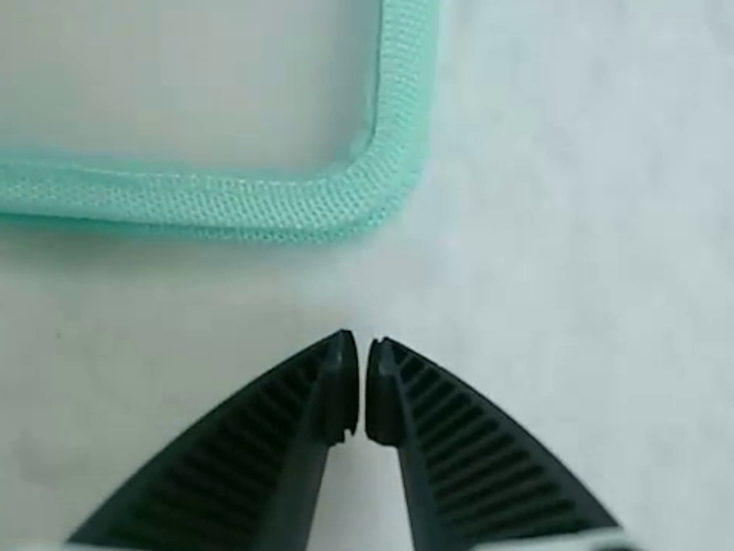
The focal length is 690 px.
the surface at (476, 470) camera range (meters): 0.098
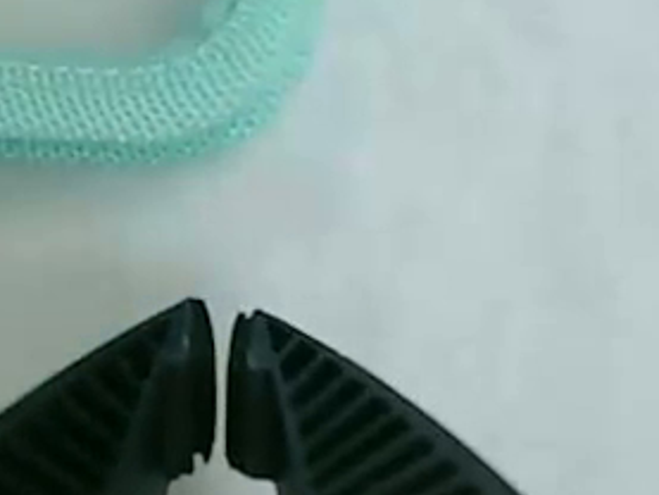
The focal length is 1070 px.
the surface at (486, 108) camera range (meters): 0.176
